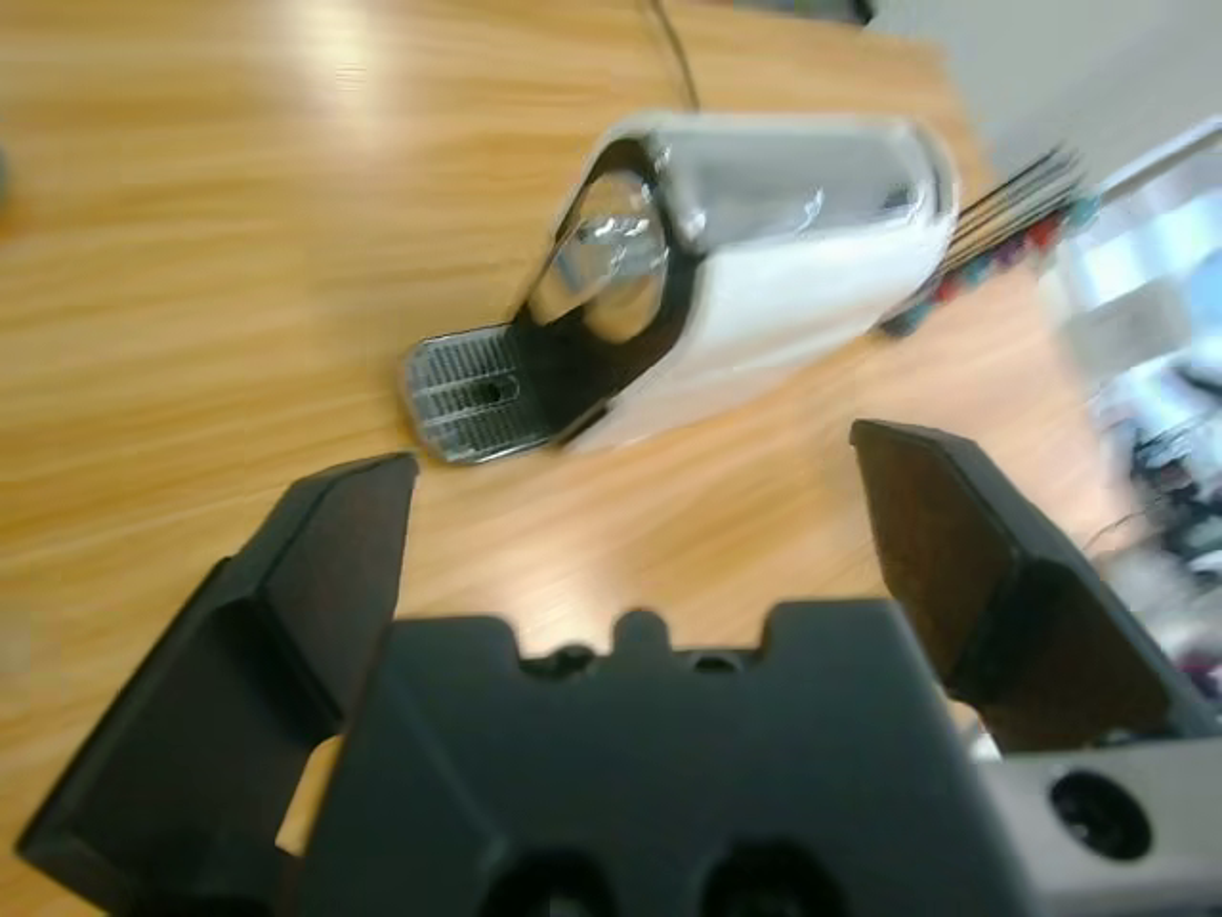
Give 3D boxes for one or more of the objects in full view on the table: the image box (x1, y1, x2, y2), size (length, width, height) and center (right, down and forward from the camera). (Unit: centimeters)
- white coffee machine: [403, 113, 959, 464], [25.5, 10.2, 22.2], [2.8, -7.9, 33.7] cm

